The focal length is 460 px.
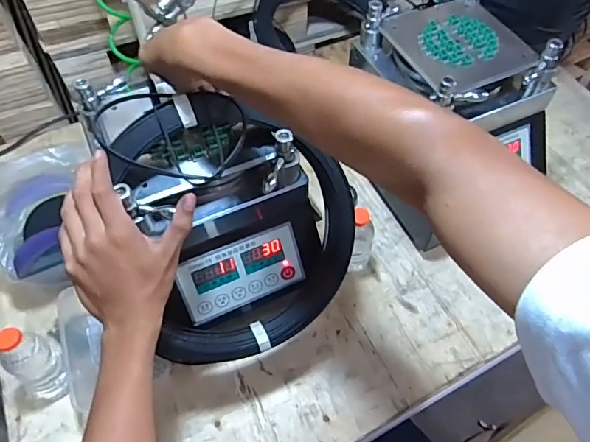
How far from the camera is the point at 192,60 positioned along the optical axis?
413 millimetres

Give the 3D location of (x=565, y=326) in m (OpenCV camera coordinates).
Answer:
(0.129, 0.051, 0.212)

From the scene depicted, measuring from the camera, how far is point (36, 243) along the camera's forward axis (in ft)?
2.176

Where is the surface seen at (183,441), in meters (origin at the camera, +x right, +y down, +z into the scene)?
(-0.144, 0.286, 0.613)

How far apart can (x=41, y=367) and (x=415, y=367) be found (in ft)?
1.612

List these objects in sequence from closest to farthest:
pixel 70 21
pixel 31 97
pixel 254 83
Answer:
pixel 254 83
pixel 70 21
pixel 31 97

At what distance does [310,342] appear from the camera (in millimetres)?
679

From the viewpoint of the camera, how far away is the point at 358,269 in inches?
29.18

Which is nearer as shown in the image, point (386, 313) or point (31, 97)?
point (386, 313)

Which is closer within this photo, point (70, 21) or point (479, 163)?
point (479, 163)

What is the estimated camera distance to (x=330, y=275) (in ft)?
1.953

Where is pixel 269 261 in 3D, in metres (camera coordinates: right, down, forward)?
(-0.032, 0.051, 0.592)

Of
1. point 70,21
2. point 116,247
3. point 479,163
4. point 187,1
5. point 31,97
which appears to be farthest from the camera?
point 31,97

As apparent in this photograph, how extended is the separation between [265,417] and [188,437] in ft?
0.333

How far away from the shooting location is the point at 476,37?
627 mm

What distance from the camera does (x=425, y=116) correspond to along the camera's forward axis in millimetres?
280

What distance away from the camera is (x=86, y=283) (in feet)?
1.523

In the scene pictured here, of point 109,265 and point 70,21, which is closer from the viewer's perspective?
point 109,265

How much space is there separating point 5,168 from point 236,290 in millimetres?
381

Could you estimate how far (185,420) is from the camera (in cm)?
62.9

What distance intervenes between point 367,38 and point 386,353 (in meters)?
0.466

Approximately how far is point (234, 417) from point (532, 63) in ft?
2.051

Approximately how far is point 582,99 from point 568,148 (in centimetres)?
17.3
